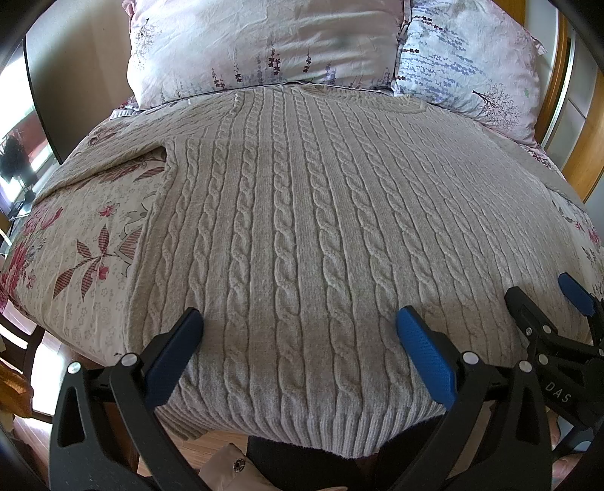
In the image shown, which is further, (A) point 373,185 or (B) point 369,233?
(A) point 373,185

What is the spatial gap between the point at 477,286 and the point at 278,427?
142 mm

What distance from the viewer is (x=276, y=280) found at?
0.405ft

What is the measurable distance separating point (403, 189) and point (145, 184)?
236 mm

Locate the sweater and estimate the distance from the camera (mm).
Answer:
(302, 234), 141 mm

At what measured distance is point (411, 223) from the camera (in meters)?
0.146

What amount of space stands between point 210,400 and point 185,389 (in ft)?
0.044

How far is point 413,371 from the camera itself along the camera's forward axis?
0.092 metres

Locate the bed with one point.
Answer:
[87, 234]

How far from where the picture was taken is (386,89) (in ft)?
1.164

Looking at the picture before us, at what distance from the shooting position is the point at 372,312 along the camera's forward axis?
0.368 feet

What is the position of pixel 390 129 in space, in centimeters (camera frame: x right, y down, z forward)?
(10.5, -13.8, 23.5)

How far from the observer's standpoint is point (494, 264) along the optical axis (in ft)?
0.413

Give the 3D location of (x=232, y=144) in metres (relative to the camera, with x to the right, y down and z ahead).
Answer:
(-0.064, -0.096, 0.196)

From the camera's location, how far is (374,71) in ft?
1.034

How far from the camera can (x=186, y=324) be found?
0.091 metres

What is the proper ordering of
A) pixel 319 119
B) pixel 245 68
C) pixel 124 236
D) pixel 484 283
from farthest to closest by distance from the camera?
pixel 245 68, pixel 319 119, pixel 124 236, pixel 484 283

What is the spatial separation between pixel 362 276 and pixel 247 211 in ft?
0.278

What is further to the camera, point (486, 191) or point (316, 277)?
point (486, 191)
